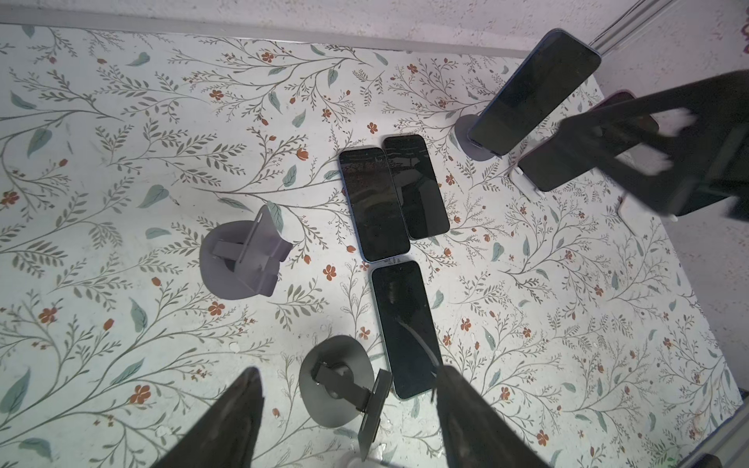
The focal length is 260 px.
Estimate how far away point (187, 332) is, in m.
0.27
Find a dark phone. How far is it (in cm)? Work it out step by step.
Pixel: (404, 312)
Edges: (382, 335), (433, 323)
Size in pixels = √((433 − 382)² + (335 − 323)²) = 52 px
Actual size ≈ 6.8 cm
Depth = focal length × actual size / size in pixels = 260 × 6.8 / 52 = 34.0 cm
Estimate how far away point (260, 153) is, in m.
0.33
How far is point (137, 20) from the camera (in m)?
0.34
